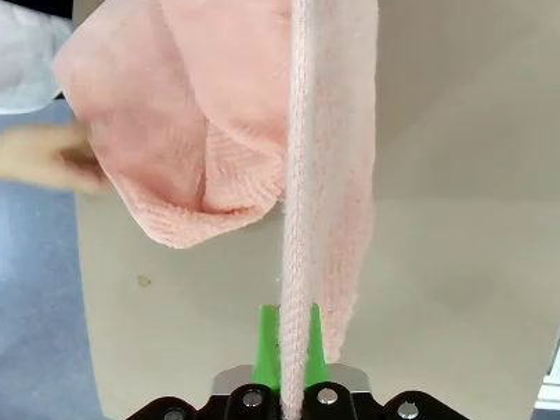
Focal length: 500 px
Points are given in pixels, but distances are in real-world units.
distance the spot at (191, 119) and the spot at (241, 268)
Going straight from the spot at (191, 119) to the spot at (241, 268) covers 17.6 cm.
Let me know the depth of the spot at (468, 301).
From where the picture was taken, the spot at (468, 301) is about 50.2 cm away.
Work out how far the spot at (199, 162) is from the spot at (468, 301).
In the real scene, the spot at (199, 162) and the spot at (468, 301) are separated by 32.1 cm, point to point.
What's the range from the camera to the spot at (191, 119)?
From the viewpoint of this photo, the spot at (191, 119) is 51.7 cm away.
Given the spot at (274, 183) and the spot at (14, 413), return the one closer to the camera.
The spot at (274, 183) and the spot at (14, 413) differ in depth, and the closer of them is the spot at (274, 183).
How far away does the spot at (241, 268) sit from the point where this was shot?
The camera sees the spot at (241, 268) at a depth of 56.8 cm.
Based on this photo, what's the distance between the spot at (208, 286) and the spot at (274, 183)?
The estimated distance from the spot at (274, 183) to the spot at (208, 286) is 16.5 cm.
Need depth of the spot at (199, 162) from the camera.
Seen from the camera, the spot at (199, 162) lies at a depth of 52.5 cm.
